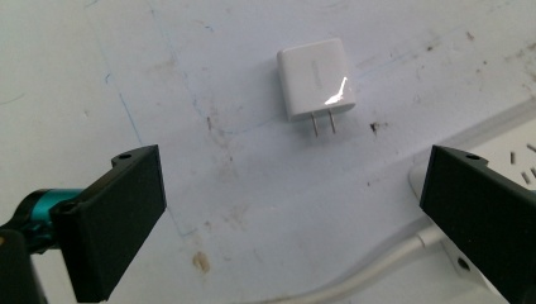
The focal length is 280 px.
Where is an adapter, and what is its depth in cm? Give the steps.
Location: (316, 79)
Edge pixels: (283, 96), (347, 82)
Apparent span = sqrt((347 - 283)^2 + (96 - 82)^2) = 66 px
Real span ≈ 4.5 cm
Depth = focal length * real span / apparent span = 280 * 4.5 / 66 = 19.1 cm
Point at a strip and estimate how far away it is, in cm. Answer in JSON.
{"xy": [506, 148], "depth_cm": 17.3}
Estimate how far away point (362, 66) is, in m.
0.214
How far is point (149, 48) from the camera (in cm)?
22.6
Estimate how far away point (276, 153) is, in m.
0.210
